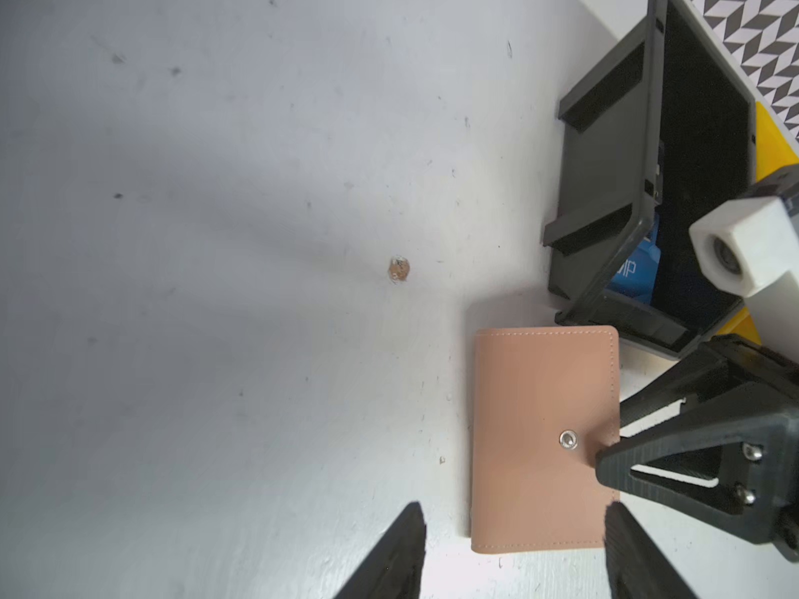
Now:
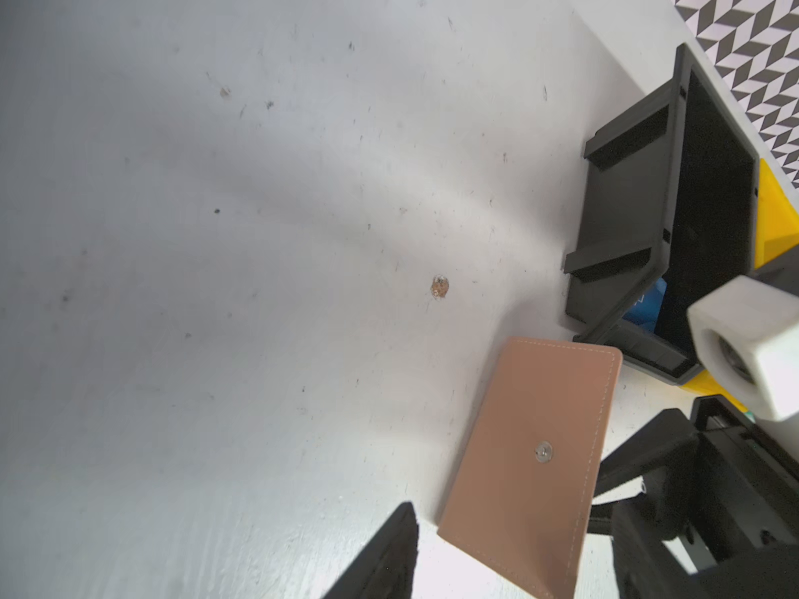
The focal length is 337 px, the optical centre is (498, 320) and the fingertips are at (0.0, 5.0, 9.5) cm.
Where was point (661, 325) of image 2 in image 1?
[657, 297]
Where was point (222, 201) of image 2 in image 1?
[124, 185]
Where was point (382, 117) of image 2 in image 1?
[316, 82]
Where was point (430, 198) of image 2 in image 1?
[380, 170]
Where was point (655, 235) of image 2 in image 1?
[636, 189]
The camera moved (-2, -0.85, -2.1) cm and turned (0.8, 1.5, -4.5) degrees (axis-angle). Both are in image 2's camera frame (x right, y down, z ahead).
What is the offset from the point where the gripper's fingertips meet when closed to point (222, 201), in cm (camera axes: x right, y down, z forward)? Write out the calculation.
Match in image 1: (124, 185)
Lens distortion: small
With the camera's turn undone = (124, 185) rotated by (-0.8, -1.5, 4.5) degrees = (118, 157)
Parallax in x = 118 - 222 = -104 px
Pixels from centre = 118 - 498 = -380 px
Depth = (focal length * move right - pixels from centre * move ahead) / parallax = (337 * (-2) - (-380) * (-2.1)) / (-104) = (-674 - 798) / (-104) = -1472 / (-104) = 14.2 cm
Right of the camera ~ -11.8 cm
Down from the camera ~ -4.7 cm
Offset = (right, down, depth) - fingertips = (-11.8, -4.7, 14.2) - (0.0, 5.0, 9.5) = (-11.8, -9.7, 4.7) cm
Would closing now pinch that exact spot? no
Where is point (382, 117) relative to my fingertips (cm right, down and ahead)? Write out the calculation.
Match in image 1: (316, 82)
Lens distortion: small
With the camera's turn undone = (316, 82) rotated by (-0.8, -1.5, 4.5) degrees = (326, 72)
Parallax in x = 326 - 382 = -56 px
Pixels from centre = 326 - 498 = -172 px
Depth = (focal length * move right - pixels from centre * move ahead) / parallax = (337 * (-2) - (-172) * (-2.1)) / (-56) = (-674 - 361.2) / (-56) = -1035.2 / (-56) = 18.5 cm
Right of the camera ~ -6.4 cm
Down from the camera ~ -10.4 cm
Offset = (right, down, depth) - fingertips = (-6.4, -10.4, 18.5) - (0.0, 5.0, 9.5) = (-6.4, -15.4, 9.0) cm
Would closing now pinch that exact spot? no
